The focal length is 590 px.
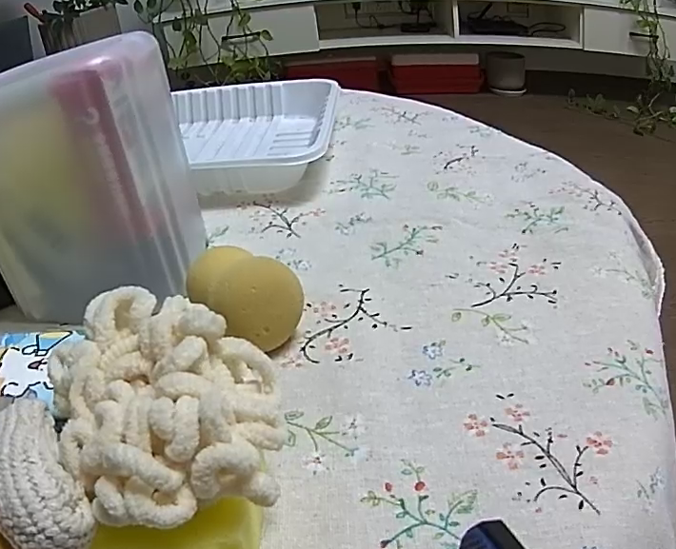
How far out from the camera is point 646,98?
2078 mm

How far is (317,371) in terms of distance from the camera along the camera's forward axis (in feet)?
0.751

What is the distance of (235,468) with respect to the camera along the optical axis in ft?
0.431

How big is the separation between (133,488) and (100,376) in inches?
1.44

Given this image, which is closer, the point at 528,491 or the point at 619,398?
the point at 528,491

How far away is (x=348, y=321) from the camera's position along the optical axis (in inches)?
10.02

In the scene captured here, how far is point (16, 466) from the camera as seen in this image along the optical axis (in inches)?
4.92

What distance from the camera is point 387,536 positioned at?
0.165 metres

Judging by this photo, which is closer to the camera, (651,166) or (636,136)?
(651,166)

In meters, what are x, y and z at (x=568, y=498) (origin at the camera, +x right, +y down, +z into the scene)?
(0.079, 0.069, 0.173)

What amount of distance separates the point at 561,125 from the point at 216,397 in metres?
1.967

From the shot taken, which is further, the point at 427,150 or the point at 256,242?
the point at 427,150

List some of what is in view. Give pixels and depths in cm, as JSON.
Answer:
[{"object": "frosted plastic box", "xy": [71, 187], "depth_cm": 23.2}, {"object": "floral tablecloth", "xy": [497, 292], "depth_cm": 27.1}, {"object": "white tray", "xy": [255, 133], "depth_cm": 47.6}, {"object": "cream looped scrubber", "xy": [166, 405], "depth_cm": 13.2}]

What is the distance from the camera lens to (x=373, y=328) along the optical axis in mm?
250

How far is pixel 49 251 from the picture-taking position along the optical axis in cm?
24.6

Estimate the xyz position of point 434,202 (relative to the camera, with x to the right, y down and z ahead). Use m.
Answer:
(0.059, -0.044, 0.350)

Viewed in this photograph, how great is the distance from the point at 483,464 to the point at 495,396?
3.4 cm

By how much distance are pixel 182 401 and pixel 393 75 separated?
2109 mm
